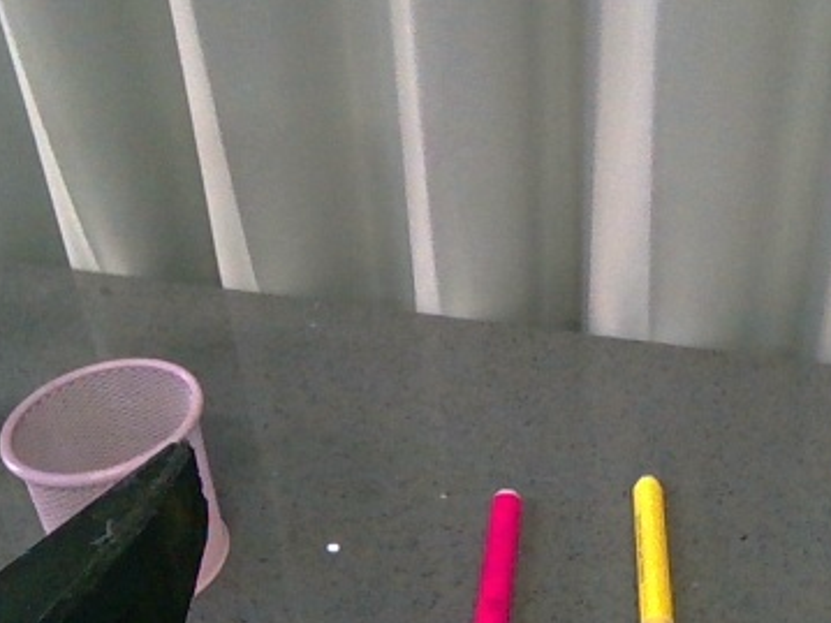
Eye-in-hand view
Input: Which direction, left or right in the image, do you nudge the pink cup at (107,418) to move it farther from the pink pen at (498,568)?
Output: left
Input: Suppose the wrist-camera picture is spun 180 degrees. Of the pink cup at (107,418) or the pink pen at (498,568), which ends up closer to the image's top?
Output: the pink pen
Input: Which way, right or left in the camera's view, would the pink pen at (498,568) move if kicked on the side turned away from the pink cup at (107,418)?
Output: left
